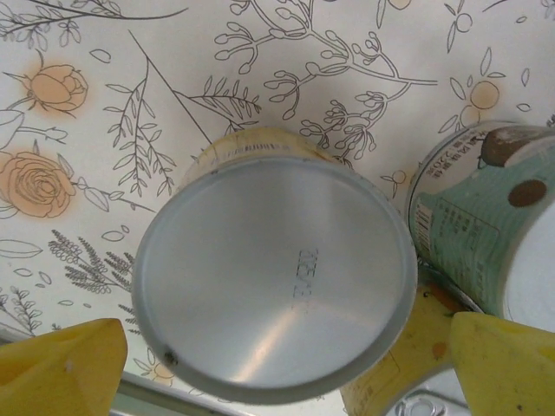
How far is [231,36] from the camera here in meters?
0.12

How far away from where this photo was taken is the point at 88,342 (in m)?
0.08

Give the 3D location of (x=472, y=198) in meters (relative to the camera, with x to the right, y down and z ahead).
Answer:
(0.066, -0.004, 0.115)

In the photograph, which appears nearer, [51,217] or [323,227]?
[323,227]

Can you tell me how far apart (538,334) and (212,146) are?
0.11 m

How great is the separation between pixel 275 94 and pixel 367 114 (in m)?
0.04

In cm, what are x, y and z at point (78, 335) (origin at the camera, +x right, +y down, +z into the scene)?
(-4.8, 3.0, 8.0)

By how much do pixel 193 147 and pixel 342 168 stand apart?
0.07 m

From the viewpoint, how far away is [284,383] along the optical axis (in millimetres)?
99

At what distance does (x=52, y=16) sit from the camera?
0.12m

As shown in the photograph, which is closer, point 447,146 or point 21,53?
point 21,53

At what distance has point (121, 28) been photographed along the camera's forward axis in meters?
0.12

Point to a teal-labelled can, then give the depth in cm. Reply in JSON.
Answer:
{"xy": [486, 225], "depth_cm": 10.7}

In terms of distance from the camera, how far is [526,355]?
0.07 m

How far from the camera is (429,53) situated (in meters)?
0.13

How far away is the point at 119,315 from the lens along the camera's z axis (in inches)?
6.10

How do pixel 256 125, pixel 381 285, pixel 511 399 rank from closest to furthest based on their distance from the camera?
pixel 511 399, pixel 381 285, pixel 256 125

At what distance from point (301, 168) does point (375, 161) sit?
0.07 metres
